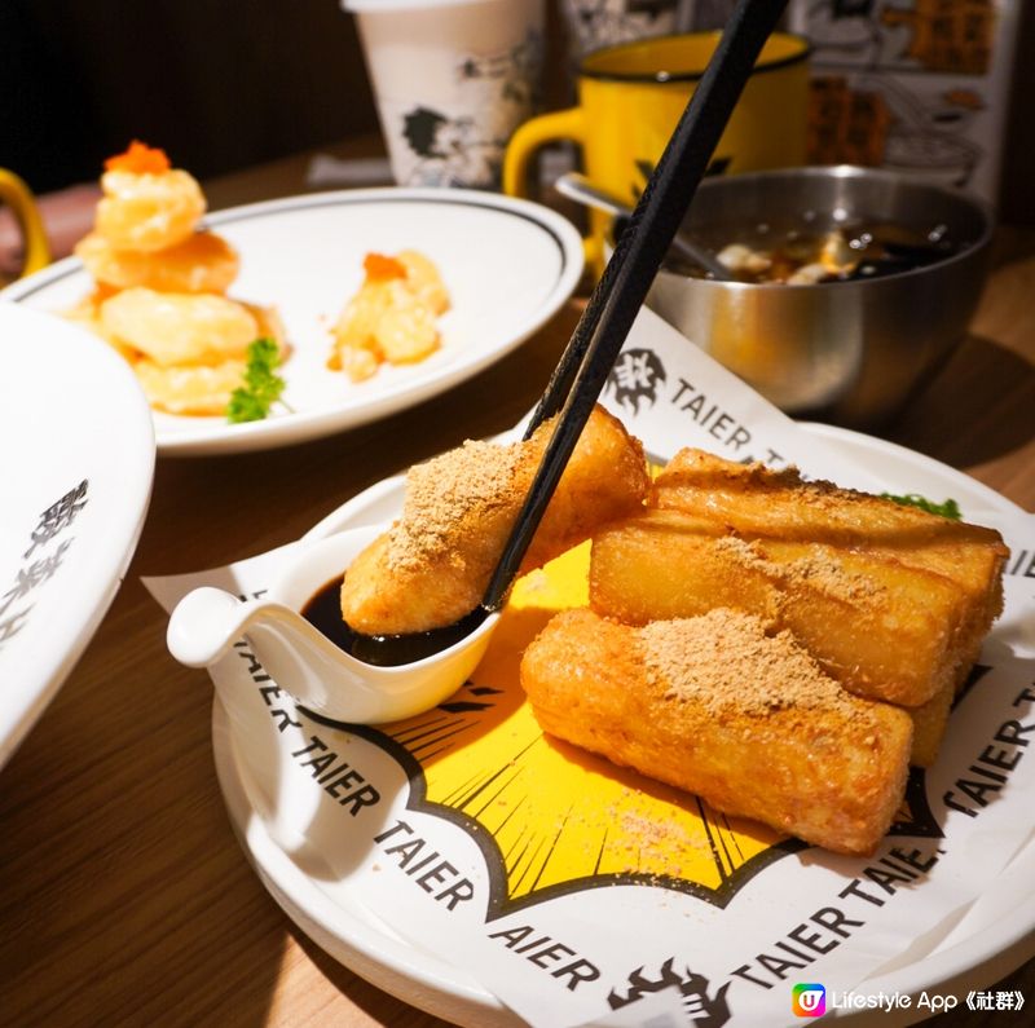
> Please estimate how far the fried shrimp at (163, 265) lies from the parsley garnish at (258, 384).
8.5 cm
> Measure the straight-line distance from the golden fried snack at (723, 722) to the spot at (961, 29).
36.8 cm
> If I'm looking through this camera, how far away is the golden fried snack at (723, 722)?
36.9 cm
> Between the spot at (100, 410) and the yellow enamel mug at (653, 110), how far is it?
27.4 cm
> Tell which is farther away: the yellow enamel mug at (653, 110) or the spot at (100, 410).
the yellow enamel mug at (653, 110)
